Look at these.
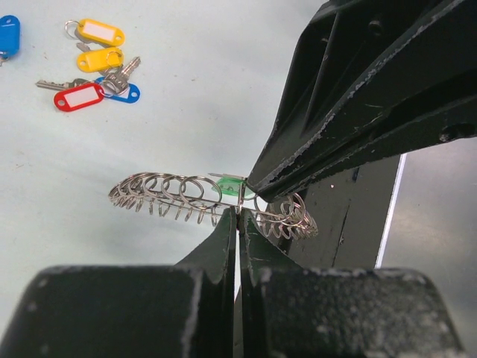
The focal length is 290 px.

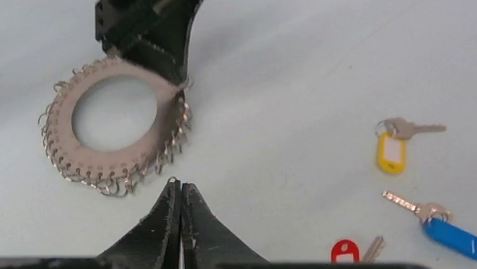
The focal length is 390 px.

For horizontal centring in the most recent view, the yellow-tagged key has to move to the left.
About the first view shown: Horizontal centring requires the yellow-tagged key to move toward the right.
